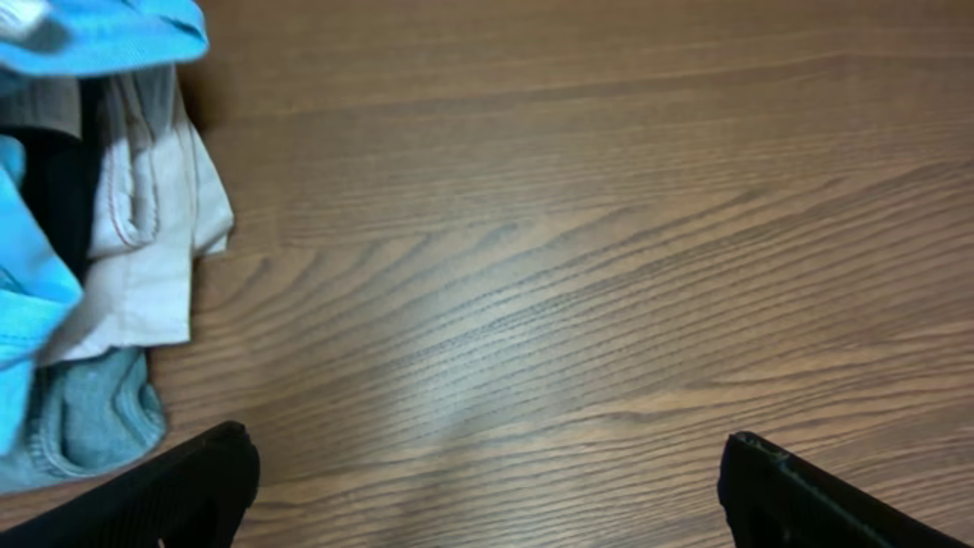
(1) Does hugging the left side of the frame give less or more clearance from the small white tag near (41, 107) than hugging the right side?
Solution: Less
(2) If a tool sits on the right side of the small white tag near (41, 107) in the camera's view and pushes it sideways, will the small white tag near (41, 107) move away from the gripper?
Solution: Yes
